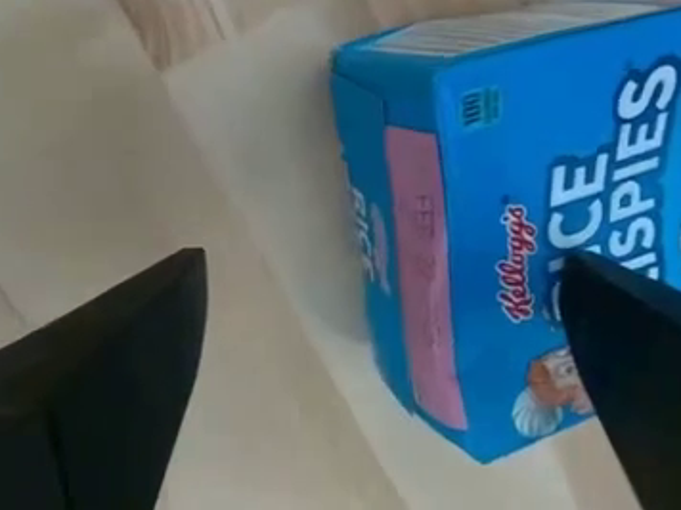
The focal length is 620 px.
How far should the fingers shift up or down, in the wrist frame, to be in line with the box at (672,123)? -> 2.7 centimetres up
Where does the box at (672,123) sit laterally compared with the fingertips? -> 4.7 centimetres right
